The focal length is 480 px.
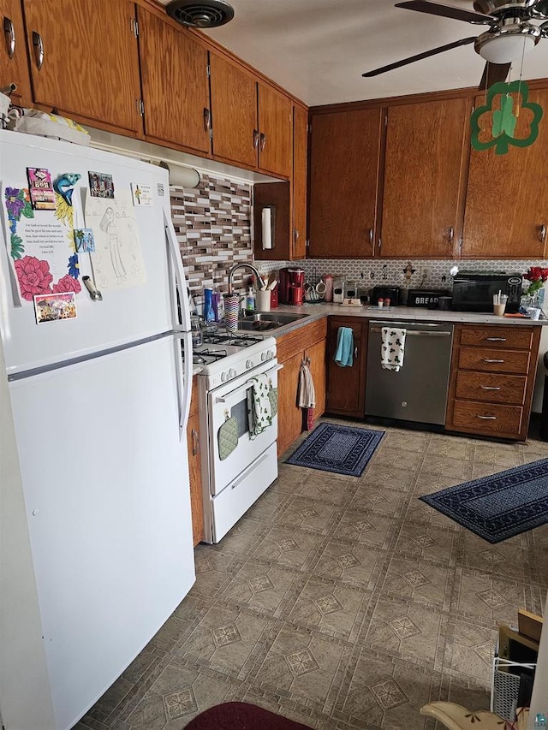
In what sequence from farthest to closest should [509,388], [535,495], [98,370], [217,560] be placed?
[509,388] > [535,495] > [217,560] > [98,370]

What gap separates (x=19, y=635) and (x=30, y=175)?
106 cm

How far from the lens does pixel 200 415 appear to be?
225 cm

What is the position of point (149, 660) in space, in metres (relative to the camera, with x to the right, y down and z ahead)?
(-0.46, 1.09, 1.78)

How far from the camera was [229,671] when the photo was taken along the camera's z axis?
1.72m

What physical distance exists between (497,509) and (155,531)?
2011 millimetres

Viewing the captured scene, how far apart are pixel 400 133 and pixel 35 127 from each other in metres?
3.20

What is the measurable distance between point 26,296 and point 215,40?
2108mm

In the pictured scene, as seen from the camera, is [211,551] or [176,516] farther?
[211,551]

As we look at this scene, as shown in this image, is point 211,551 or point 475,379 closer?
point 211,551

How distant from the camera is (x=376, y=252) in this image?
4043mm

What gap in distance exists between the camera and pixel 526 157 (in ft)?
11.5

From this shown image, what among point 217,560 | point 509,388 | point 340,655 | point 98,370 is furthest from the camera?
point 509,388

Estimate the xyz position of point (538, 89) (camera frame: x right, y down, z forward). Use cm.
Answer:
(185, -193, 338)

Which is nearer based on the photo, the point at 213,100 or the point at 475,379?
the point at 213,100

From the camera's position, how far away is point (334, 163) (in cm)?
402

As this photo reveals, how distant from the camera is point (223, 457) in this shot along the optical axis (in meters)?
2.34

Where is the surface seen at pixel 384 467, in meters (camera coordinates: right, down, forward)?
(0.76, 0.70, 3.29)

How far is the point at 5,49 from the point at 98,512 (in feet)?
4.86

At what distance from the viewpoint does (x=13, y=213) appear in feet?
3.67

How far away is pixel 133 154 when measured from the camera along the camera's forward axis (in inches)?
99.7

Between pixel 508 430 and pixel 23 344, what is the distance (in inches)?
135

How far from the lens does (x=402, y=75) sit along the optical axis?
10.5 feet
